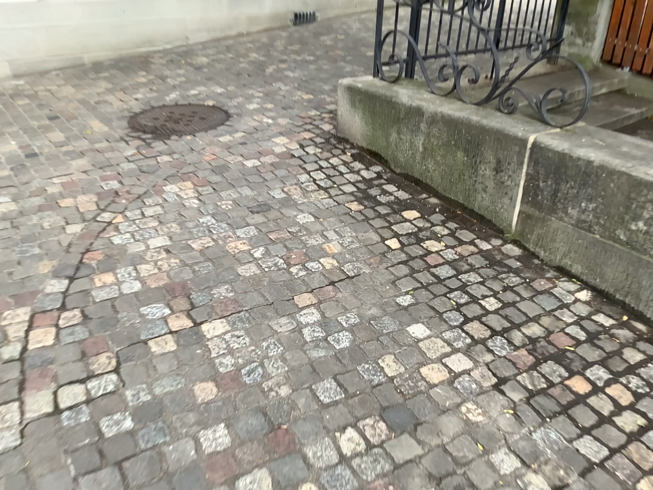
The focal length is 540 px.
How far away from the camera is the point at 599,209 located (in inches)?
91.7

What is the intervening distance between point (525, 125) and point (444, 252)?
0.75 metres

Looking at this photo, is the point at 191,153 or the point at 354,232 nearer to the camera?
the point at 354,232

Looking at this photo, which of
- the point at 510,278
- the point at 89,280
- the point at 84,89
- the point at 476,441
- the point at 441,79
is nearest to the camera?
the point at 476,441

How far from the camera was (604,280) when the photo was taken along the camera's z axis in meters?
2.40

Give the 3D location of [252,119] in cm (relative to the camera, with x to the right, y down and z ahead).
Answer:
(-53, -96, 416)

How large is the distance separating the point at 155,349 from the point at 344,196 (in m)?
1.53

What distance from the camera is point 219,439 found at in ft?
5.46

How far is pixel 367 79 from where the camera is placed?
3666 mm

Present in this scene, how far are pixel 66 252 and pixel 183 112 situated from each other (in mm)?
2092

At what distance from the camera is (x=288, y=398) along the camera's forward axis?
5.98ft

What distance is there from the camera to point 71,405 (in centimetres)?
174

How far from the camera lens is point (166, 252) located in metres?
2.57

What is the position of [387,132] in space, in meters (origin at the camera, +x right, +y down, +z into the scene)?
(0.42, -0.71, 3.41)

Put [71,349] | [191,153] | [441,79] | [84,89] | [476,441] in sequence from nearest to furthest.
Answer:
[476,441] → [71,349] → [191,153] → [441,79] → [84,89]

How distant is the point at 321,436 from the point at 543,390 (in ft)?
2.69

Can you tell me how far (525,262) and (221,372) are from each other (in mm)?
1583

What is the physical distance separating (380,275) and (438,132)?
3.32 ft

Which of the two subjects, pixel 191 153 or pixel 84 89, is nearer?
pixel 191 153

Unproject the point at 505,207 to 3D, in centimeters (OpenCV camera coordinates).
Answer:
(94, -20, 276)

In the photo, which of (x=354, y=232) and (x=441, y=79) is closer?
(x=354, y=232)

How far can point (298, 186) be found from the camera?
3234 millimetres

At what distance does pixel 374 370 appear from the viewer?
1956mm
